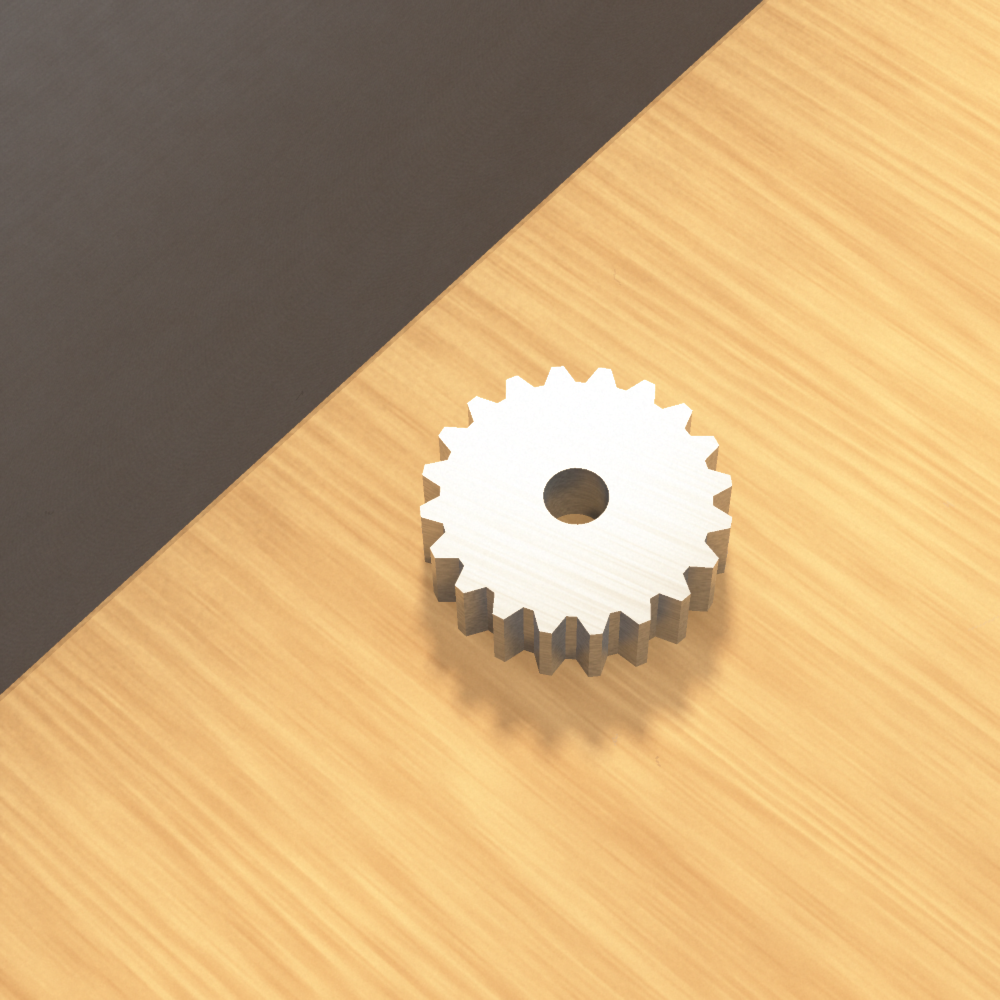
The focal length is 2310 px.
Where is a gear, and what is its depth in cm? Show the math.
Location: (556, 563)
Opposite edges: (421, 518), (730, 525)
Span in pixels = sqrt((730 - 421)^2 + (525 - 518)^2) = 309 px
Real span ≈ 5.4 cm
Distance = focal length * real span / span in pixels = 2310 * 5.4 / 309 = 40.4 cm
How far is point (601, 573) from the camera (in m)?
0.397
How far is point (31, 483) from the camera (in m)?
0.679
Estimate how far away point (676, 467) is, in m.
0.408
